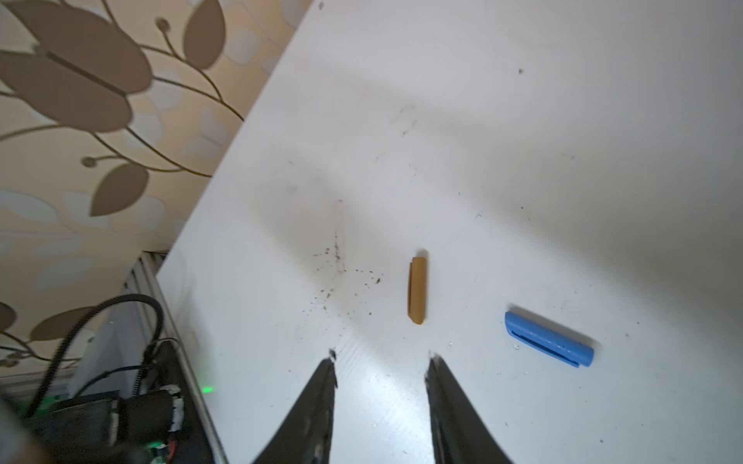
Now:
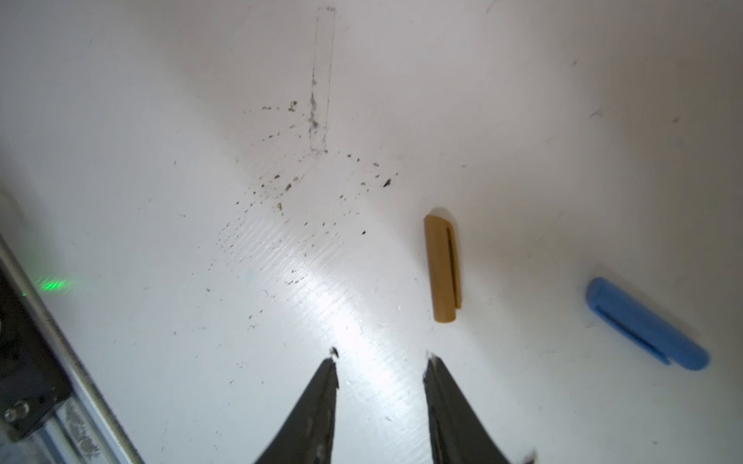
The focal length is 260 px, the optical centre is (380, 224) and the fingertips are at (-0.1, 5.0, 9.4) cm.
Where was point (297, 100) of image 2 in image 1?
[328, 247]
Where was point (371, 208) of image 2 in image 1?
[372, 297]
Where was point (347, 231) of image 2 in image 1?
[361, 315]
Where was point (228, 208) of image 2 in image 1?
[298, 315]
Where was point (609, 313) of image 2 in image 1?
[515, 330]
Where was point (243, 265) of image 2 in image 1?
[308, 349]
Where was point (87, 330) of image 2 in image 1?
[225, 414]
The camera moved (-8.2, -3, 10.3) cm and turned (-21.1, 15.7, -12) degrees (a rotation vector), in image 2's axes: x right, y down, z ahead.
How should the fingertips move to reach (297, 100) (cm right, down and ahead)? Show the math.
In image 1: (328, 247)
Lens distortion: small
Without the rotation = (328, 247) rotated by (21.1, -15.7, 12) degrees = (249, 125)
Disparity in x = 249 - 297 = -48 px
Pixels from centre = 249 - 380 = -131 px
Depth = (focal length * move right - pixels from centre * move ahead) / disparity = (260 * (-8.2) - (-131) * 10.3) / (-48) = (-2132 - (-1349.3)) / (-48) = -782.7 / (-48) = 16.3 cm
Right of the camera: about -5.2 cm
Down from the camera: about -7.3 cm
From the fingertips = (right, down, depth) - fingertips = (-5.2, -7.3, 16.3) - (-0.1, 5.0, 9.4) = (-5.1, -12.3, 6.9) cm
Is that point where the fingertips would close? no
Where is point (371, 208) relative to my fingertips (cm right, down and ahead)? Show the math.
In image 1: (372, 297)
Lens distortion: small
Without the rotation = (372, 297) rotated by (21.1, -15.7, 12) degrees = (294, 190)
Disparity in x = 294 - 371 = -77 px
Pixels from centre = 294 - 380 = -86 px
Depth = (focal length * move right - pixels from centre * move ahead) / disparity = (260 * (-8.2) - (-86) * 10.3) / (-77) = (-2132 - (-885.8)) / (-77) = -1246.2 / (-77) = 16.2 cm
Right of the camera = (x - centre x) * depth / focal length = (371 - 380) * 16.2 / 260 = -0.6 cm
Down from the camera = (y - centre y) * depth / focal length = (208 - 224) * 16.2 / 260 = -1.0 cm
From the fingertips = (right, down, depth) - fingertips = (-0.6, -1.0, 16.2) - (-0.1, 5.0, 9.4) = (-0.5, -6.0, 6.8) cm
Is that point where the fingertips would close? no
